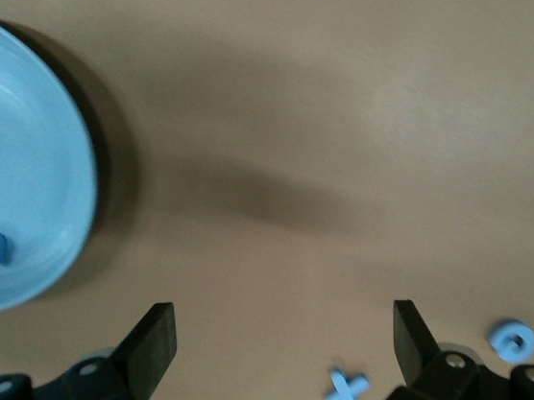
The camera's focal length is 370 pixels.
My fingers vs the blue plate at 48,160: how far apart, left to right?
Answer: 16.2 cm left
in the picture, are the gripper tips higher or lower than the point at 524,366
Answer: higher
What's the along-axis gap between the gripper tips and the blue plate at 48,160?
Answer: 9.0 cm
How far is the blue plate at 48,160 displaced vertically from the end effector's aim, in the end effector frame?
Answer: 5.7 cm up
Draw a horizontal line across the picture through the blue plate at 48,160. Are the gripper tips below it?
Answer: yes
